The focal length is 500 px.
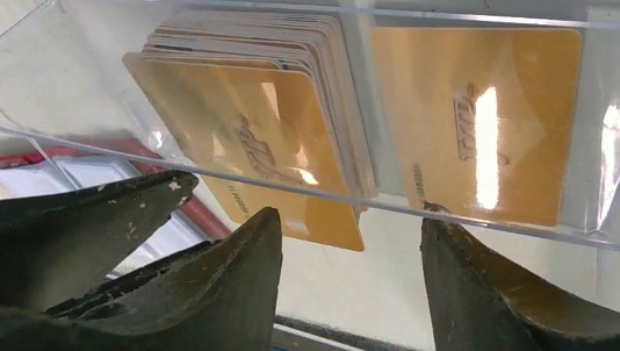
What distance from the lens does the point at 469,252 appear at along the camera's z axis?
0.10 meters

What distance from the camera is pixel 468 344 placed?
87 mm

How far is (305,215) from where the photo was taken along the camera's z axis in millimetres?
179

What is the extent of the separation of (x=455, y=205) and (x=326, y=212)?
0.05 m

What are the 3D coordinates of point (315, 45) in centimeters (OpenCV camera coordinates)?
(0.2, -3.4, 13.0)

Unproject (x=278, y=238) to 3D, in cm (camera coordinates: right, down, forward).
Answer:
(-0.8, 1.7, 13.7)

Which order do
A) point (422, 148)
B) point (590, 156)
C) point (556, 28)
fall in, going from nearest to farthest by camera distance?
point (556, 28) → point (590, 156) → point (422, 148)

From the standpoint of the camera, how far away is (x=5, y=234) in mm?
141

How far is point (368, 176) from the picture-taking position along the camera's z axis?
178mm

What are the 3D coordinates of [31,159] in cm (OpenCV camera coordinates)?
(-16.2, -1.0, 30.6)

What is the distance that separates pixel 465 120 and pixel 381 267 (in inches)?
5.06

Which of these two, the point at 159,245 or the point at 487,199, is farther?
the point at 159,245

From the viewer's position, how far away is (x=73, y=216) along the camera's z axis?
0.500ft

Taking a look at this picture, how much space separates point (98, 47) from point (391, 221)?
137 millimetres

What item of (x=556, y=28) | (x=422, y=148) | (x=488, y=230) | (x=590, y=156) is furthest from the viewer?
(x=488, y=230)

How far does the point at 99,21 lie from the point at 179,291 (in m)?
0.13

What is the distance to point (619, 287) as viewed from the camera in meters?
0.18

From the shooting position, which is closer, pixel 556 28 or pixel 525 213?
pixel 556 28

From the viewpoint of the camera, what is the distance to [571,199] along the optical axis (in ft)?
0.50

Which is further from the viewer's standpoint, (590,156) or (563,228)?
(563,228)

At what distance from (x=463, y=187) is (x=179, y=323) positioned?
12.2 centimetres

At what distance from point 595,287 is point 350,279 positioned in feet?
0.42

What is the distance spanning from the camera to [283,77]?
13.0 centimetres
